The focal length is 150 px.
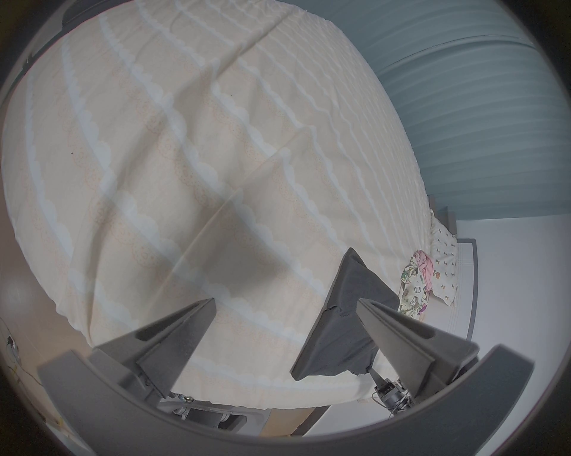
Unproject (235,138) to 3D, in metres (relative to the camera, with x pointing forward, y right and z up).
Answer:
(0.152, -0.053, 0.099)

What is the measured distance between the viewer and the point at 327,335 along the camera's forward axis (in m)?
0.20

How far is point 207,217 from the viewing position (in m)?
0.13

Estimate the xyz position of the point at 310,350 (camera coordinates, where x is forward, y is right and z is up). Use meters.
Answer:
(0.186, 0.038, -0.178)

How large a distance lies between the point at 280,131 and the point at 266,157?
4.9cm

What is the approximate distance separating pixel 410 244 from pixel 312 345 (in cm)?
60.5

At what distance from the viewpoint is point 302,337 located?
0.636 feet

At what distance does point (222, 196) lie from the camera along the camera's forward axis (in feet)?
0.47

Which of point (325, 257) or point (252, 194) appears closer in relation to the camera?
point (252, 194)

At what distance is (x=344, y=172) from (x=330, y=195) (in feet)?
0.22

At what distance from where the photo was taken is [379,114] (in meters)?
0.45

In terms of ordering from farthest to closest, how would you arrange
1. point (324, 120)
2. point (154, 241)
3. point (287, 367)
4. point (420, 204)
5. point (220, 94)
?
1. point (420, 204)
2. point (324, 120)
3. point (287, 367)
4. point (220, 94)
5. point (154, 241)

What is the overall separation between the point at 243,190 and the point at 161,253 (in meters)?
0.10

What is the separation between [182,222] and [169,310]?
80 mm

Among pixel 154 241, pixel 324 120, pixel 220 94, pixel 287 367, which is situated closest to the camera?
pixel 154 241

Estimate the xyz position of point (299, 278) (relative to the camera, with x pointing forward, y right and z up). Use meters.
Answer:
(0.195, 0.020, -0.066)

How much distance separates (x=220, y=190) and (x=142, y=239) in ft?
0.27

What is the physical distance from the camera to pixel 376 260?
0.32 metres

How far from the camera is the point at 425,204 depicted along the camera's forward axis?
0.90 meters

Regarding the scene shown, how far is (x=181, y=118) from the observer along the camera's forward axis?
0.373 feet

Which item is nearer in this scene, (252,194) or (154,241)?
(154,241)

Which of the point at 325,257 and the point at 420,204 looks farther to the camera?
the point at 420,204

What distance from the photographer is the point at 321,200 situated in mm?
223
